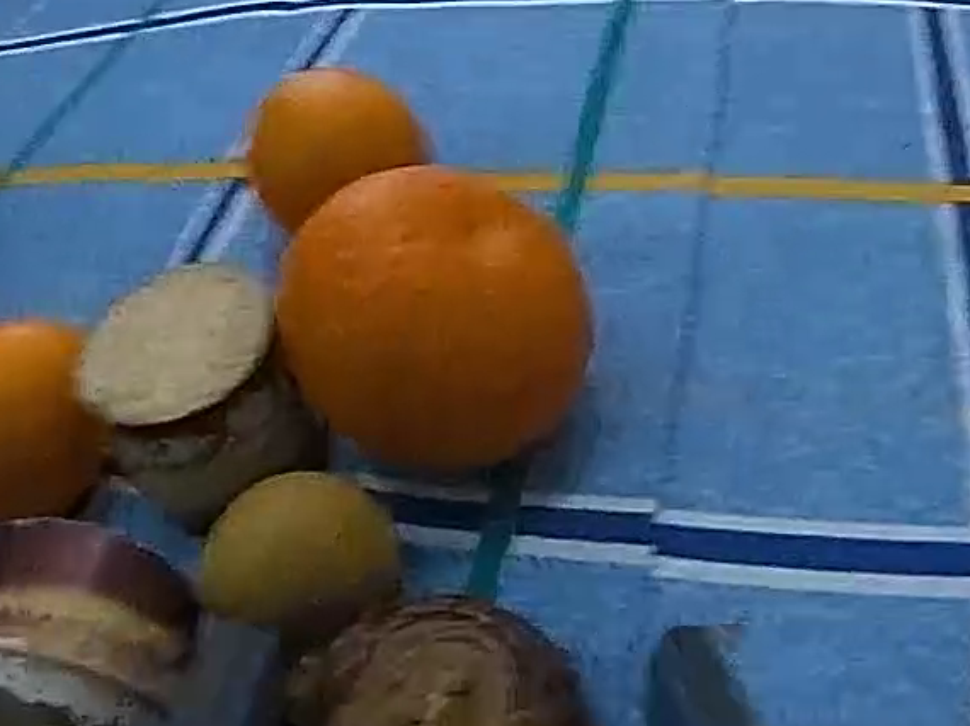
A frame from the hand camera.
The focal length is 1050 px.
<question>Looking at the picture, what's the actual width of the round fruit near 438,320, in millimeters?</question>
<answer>Around 43 millimeters, I'd say.</answer>
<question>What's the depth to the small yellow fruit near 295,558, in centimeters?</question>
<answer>I'd say 13.6 centimeters.</answer>
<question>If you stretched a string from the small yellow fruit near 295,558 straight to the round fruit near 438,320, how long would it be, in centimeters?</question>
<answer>Around 3.8 centimeters.</answer>
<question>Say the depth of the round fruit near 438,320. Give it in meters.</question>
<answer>It's roughly 0.143 meters from the lens.</answer>
